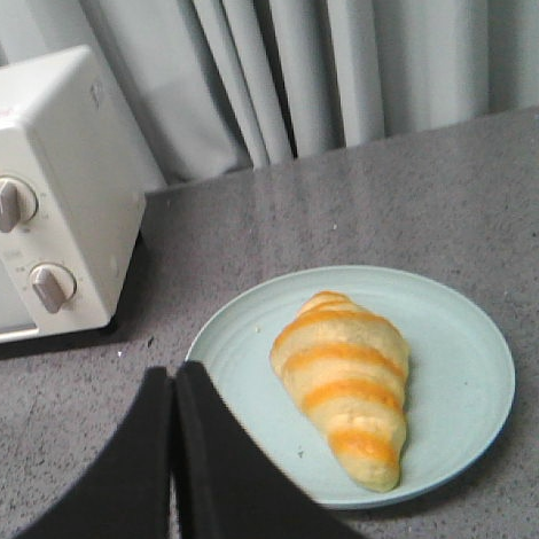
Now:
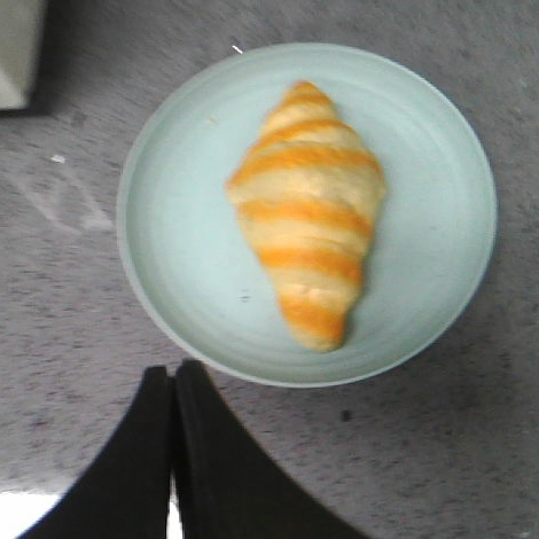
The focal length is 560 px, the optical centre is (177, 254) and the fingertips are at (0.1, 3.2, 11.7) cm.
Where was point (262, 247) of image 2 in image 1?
[304, 393]
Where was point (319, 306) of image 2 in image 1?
[365, 432]
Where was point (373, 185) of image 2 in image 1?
[393, 338]
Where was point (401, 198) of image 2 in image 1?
[429, 366]
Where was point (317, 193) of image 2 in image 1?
[343, 338]
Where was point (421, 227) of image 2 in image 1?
[453, 383]
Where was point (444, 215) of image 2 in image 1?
[470, 371]
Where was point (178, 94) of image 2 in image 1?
[228, 304]
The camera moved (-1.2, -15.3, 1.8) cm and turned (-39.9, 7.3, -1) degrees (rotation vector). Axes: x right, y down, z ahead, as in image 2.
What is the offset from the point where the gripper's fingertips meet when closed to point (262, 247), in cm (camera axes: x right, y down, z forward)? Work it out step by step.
Same point in image 1: (304, 393)
Lens distortion: small
With the camera's turn undone = (304, 393) rotated by (39.9, -7.3, 1) degrees = (236, -16)
Disparity in y = -16 - 247 = -263 px
Pixels from centre = -16 - 254 = -270 px
Depth = (focal length * move down - pixels from centre * move ahead) / disparity = (560 * (-15.3) - (-270) * 1.8) / (-263) = (-8568 - (-486)) / (-263) = -8082 / (-263) = 30.7 cm
Right of the camera = (x - centre x) * depth / focal length = (262 - 177) * 30.7 / 560 = 4.7 cm
Down from the camera = (y - centre y) * depth / focal length = (247 - 254) * 30.7 / 560 = -0.4 cm
From the fingertips = (right, down, depth) - fingertips = (4.7, -0.4, 30.7) - (0.1, 3.2, 11.7) = (4.6, -3.6, 19.0) cm
Between the fingers? no
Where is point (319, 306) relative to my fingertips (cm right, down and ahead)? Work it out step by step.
Same point in image 1: (365, 432)
Lens distortion: small
With the camera's turn undone = (365, 432) rotated by (39.9, -7.3, 1) degrees = (290, 28)
Disparity in y = 28 - 306 = -278 px
Pixels from centre = 28 - 254 = -226 px
Depth = (focal length * move down - pixels from centre * move ahead) / disparity = (560 * (-15.3) - (-226) * 1.8) / (-278) = (-8568 - (-406.8)) / (-278) = -8161.2 / (-278) = 29.4 cm
Right of the camera = (x - centre x) * depth / focal length = (319 - 177) * 29.4 / 560 = 7.5 cm
Down from the camera = (y - centre y) * depth / focal length = (306 - 254) * 29.4 / 560 = 2.7 cm
From the fingertips = (right, down, depth) - fingertips = (7.5, 2.7, 29.4) - (0.1, 3.2, 11.7) = (7.4, -0.5, 17.7) cm
Between the fingers? no
